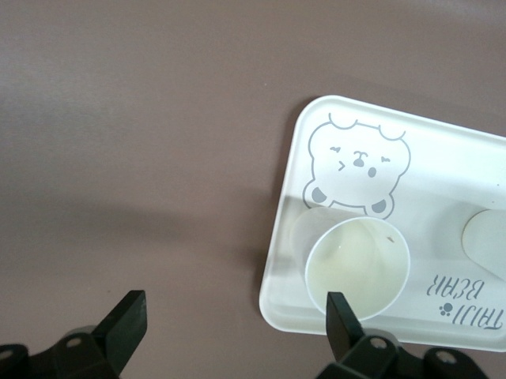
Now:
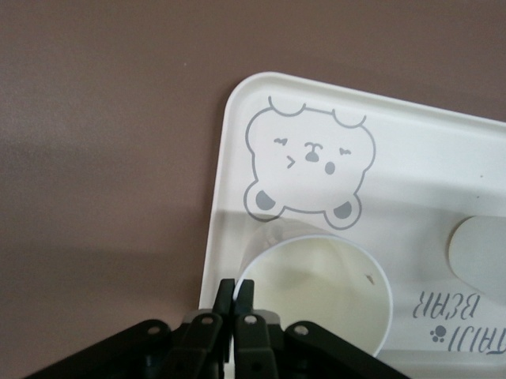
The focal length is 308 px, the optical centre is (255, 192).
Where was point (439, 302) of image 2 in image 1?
[449, 284]
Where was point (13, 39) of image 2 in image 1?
[142, 63]
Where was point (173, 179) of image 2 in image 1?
[250, 174]
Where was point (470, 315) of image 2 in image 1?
[474, 297]
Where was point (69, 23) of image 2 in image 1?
[182, 50]
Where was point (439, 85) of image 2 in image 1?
[471, 107]
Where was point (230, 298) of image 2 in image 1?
on the gripper
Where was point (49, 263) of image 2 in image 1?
[157, 232]
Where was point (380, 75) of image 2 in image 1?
[421, 97]
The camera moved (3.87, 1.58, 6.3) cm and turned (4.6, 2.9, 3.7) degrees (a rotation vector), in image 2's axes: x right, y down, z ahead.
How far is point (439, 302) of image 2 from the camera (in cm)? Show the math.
In image 1: (449, 284)
Lens distortion: small
Corrected for the turn = (449, 284) rotated by (-4.6, -2.9, -3.7) degrees = (439, 296)
Disparity in y = 296 - 302 = -6 px, too small to triangulate
Estimated depth ≈ 26.1 cm
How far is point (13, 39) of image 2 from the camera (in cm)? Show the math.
In image 1: (142, 63)
Lens distortion: small
Corrected for the turn = (142, 63) rotated by (-4.6, -2.9, -3.7) degrees = (120, 97)
Disparity in x = 120 - 13 = 107 px
Pixels from centre = 120 - 255 = -135 px
Depth = (focal length * move right - pixels from centre * move ahead) / disparity = (308 * 3.87 - (-135) * 6.3) / 107 = (1191.96 - (-850.5)) / 107 = 2042.46 / 107 = 19.1 cm
